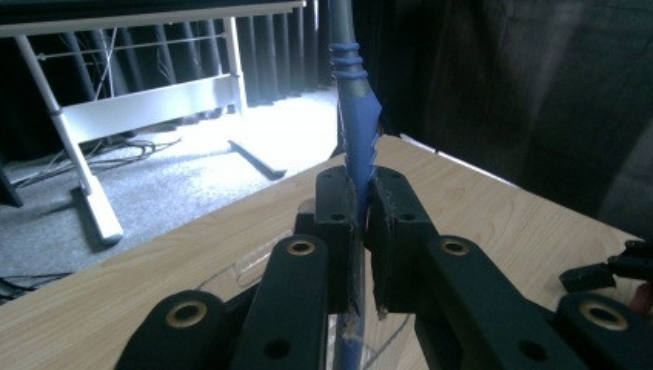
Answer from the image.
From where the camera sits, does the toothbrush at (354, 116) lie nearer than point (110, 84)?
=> yep
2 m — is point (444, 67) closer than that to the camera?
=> yep
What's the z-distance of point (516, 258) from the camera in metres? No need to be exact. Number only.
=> 0.4
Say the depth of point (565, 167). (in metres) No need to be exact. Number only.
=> 1.1
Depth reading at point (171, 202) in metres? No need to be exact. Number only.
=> 1.4
